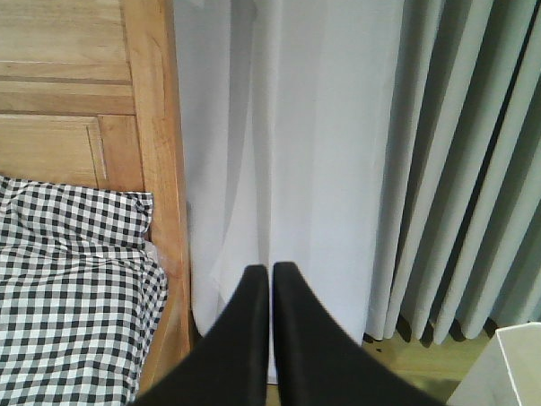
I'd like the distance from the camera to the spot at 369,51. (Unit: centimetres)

About 78.9 cm from the camera.

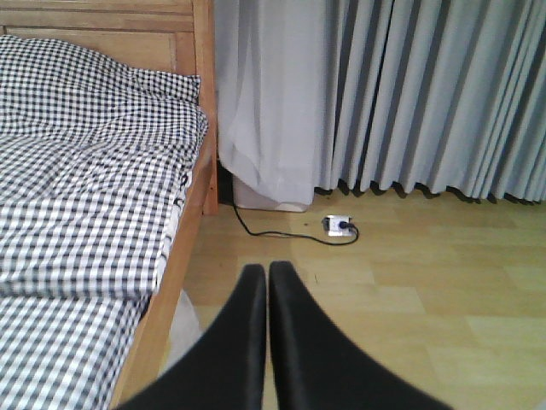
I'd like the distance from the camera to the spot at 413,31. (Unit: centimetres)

About 163.8 cm from the camera.

